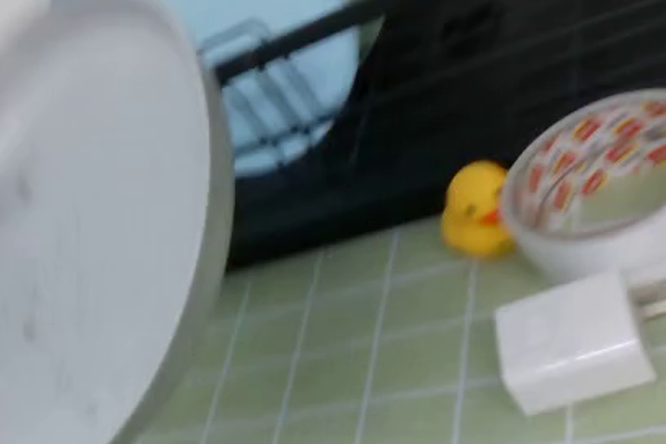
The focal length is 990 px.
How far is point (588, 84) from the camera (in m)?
0.456
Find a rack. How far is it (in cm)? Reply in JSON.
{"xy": [521, 90], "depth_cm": 48.6}
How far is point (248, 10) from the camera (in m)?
0.576
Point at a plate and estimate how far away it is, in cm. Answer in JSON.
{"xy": [64, 255], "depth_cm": 37.8}
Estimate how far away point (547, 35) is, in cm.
45.2
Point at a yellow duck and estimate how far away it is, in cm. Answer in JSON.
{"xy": [474, 204], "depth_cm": 45.7}
